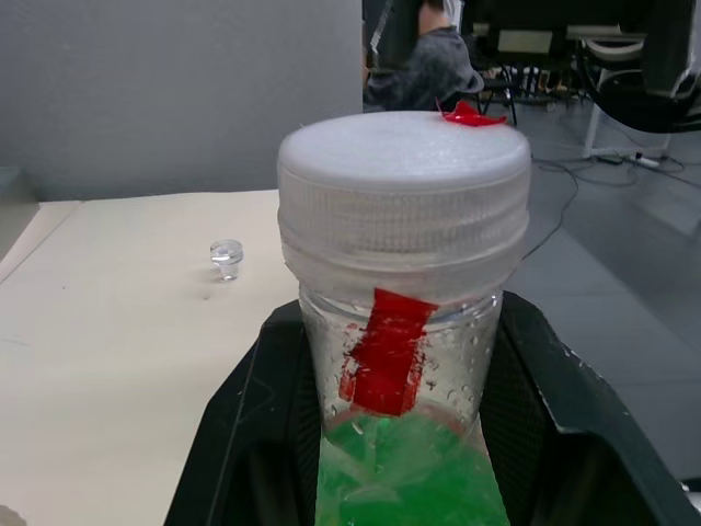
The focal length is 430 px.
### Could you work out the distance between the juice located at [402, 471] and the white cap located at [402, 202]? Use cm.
Just about 5.1 cm.

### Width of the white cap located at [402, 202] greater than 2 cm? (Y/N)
Y

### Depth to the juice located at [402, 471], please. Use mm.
Approximately 77 mm.

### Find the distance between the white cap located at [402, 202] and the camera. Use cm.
Maybe 5.3 cm.

